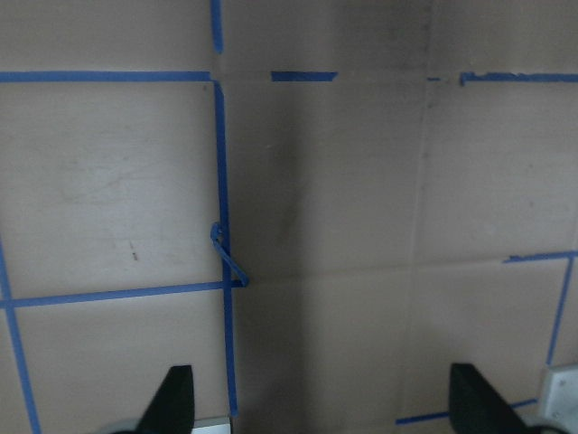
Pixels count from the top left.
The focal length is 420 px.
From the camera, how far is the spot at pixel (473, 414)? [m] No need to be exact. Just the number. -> 0.13
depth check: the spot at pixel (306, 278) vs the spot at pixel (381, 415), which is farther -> spot at pixel (381, 415)
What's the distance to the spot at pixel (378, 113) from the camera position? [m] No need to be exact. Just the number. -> 0.48
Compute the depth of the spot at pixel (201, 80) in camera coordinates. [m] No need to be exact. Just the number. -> 0.44
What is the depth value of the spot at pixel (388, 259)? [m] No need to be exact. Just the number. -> 0.54
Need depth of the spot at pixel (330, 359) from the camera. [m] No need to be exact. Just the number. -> 0.56
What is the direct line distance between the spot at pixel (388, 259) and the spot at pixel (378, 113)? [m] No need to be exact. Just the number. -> 0.19
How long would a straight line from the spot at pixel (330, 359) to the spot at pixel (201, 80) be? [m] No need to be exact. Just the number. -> 0.39
